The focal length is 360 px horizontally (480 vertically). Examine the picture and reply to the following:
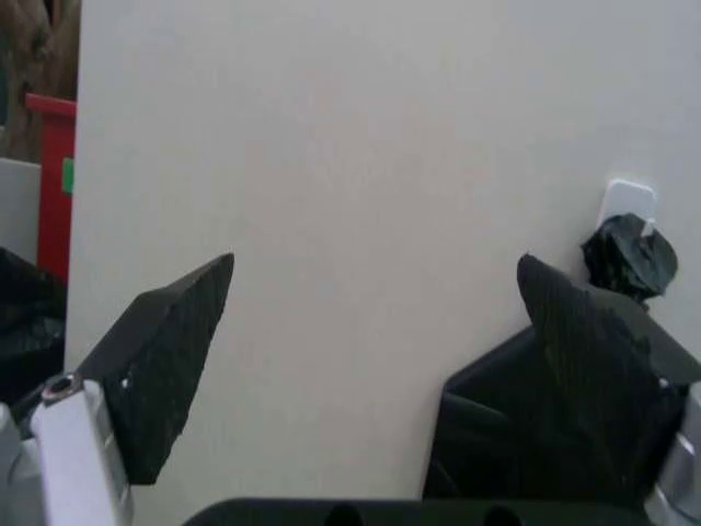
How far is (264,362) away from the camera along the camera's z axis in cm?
39.6

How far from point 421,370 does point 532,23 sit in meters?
0.29

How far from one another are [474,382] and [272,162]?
0.915 feet

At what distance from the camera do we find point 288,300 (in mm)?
387

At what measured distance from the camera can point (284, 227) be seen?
378 mm

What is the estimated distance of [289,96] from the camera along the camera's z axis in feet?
1.19

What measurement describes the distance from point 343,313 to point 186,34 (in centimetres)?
26.8

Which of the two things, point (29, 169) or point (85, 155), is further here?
point (29, 169)

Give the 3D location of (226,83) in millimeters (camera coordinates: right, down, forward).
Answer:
(-124, -139, 360)

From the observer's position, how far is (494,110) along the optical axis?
36.2 centimetres

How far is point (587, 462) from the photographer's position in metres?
0.38

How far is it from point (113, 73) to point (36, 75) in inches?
19.04

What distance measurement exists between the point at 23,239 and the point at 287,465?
0.52 m

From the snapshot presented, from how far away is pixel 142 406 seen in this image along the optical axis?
0.08 meters

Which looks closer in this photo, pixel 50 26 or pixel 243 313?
pixel 243 313

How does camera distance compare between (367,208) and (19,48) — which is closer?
(367,208)

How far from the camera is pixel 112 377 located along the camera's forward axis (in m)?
0.07

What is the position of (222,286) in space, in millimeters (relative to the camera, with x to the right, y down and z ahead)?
(-41, 5, 115)

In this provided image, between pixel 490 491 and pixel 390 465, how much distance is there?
0.362ft

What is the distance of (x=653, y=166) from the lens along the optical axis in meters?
0.37

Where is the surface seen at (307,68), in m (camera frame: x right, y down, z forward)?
(-0.041, -0.149, 0.359)
